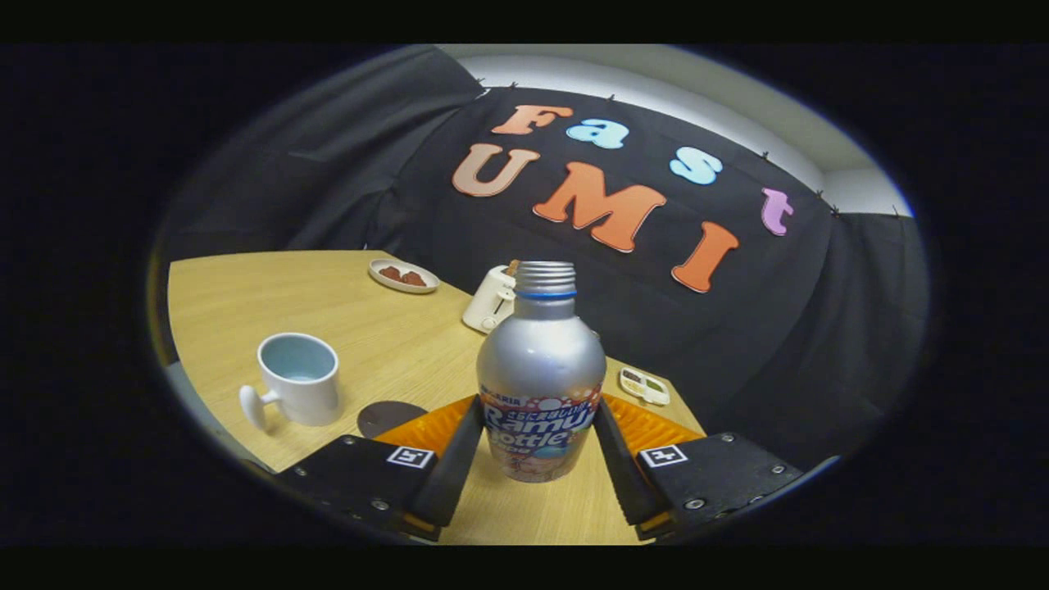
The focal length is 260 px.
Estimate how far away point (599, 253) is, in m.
0.81
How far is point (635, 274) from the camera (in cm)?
77.7
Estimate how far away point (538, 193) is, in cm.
84.0
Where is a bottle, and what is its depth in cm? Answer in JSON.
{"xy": [540, 369], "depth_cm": 10.6}
